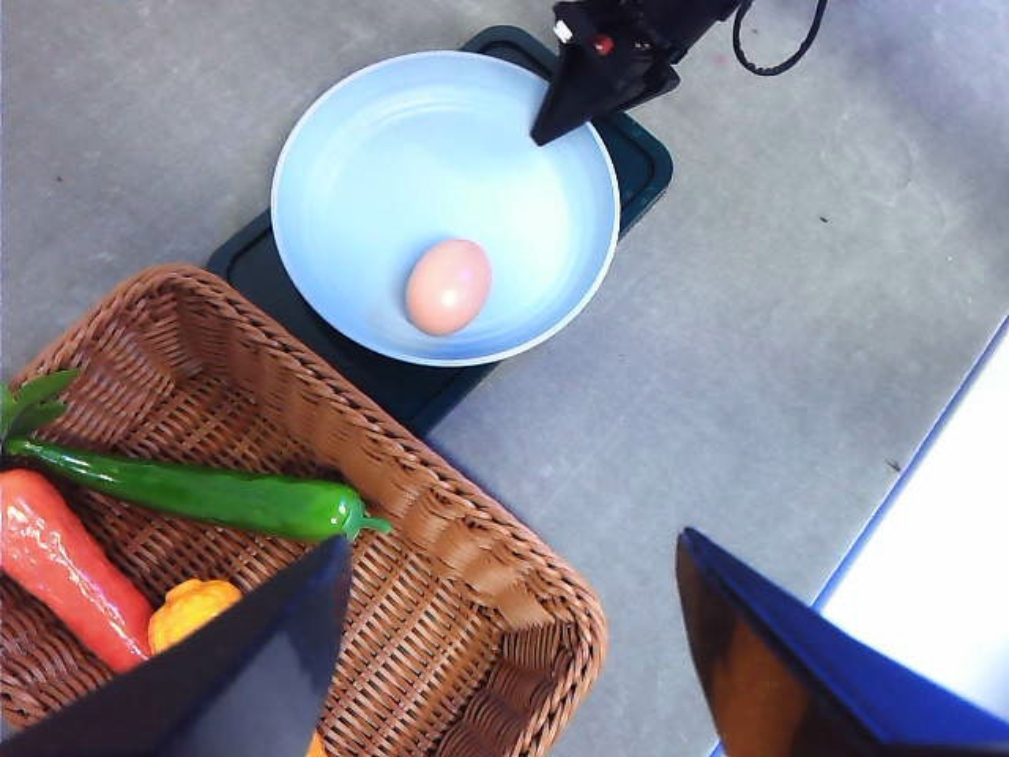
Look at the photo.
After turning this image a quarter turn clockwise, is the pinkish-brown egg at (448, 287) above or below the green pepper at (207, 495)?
below

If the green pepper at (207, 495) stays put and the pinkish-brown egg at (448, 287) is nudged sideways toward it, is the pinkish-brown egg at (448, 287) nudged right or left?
left

